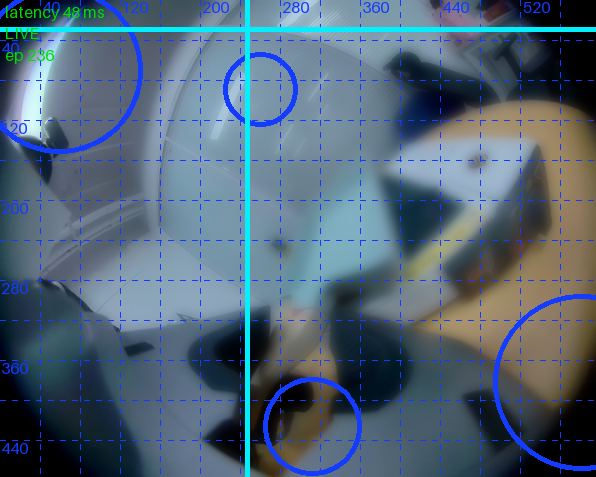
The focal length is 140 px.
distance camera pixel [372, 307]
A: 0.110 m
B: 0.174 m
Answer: A
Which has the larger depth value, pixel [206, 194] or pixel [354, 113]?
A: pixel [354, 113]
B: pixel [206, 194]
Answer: B
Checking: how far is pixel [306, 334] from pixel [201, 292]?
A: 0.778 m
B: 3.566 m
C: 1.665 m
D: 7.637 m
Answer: C
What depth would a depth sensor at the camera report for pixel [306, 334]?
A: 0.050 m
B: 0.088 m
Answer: B
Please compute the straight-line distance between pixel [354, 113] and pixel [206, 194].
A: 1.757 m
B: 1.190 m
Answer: B
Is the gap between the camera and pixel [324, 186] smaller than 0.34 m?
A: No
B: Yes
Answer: A
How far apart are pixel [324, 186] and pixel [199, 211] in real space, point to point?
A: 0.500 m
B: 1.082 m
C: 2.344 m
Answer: B
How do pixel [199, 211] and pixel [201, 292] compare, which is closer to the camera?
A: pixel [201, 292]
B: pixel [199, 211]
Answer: B
